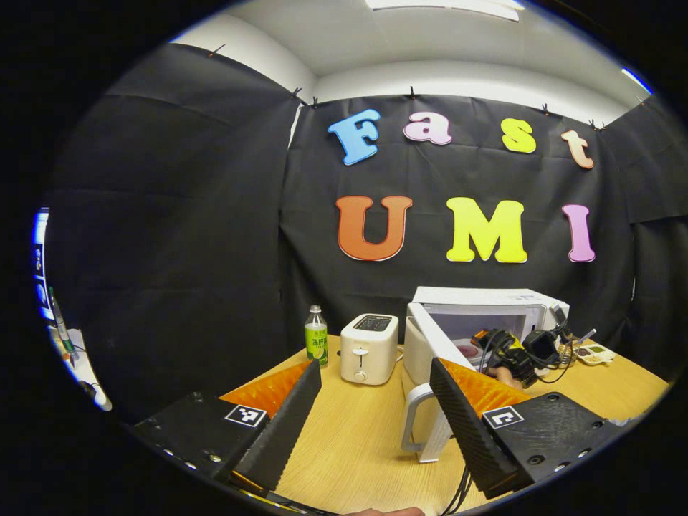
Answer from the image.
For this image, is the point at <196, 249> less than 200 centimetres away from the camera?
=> Yes.
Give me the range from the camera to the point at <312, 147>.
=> The depth of the point at <312, 147> is 100.5 centimetres.
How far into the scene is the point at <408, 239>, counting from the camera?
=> From the look of it, the point at <408, 239> is 86.8 centimetres from the camera.
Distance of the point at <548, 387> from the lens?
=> The range from the camera to the point at <548, 387> is 31.0 centimetres.
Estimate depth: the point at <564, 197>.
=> The camera is separated from the point at <564, 197> by 64.2 centimetres.
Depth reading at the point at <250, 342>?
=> The point at <250, 342> appears at a camera distance of 83.5 centimetres.
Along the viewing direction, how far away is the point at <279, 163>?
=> From where the picture was taken, the point at <279, 163> is about 94.7 centimetres away.
